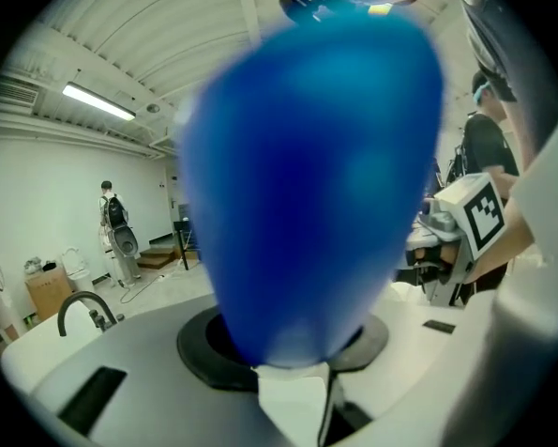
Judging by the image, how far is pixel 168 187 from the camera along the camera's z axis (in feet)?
11.113

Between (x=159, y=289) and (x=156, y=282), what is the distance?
0.278 m

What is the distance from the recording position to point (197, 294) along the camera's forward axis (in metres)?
1.520

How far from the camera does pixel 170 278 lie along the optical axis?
182.9 cm

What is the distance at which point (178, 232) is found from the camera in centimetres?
202.4

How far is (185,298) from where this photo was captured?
143.1 cm

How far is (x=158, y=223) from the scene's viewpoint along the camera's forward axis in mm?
3090

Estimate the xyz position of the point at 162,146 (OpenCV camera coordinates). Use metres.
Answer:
(-2.658, -1.734, 2.426)

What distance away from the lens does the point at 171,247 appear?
2675 millimetres

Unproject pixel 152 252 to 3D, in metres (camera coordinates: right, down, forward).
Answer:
(-2.741, 0.642, 2.453)

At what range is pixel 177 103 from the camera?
1.594m

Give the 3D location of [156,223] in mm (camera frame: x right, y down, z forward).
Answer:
(-3163, 37, 2987)

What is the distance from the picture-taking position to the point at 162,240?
10.147 ft
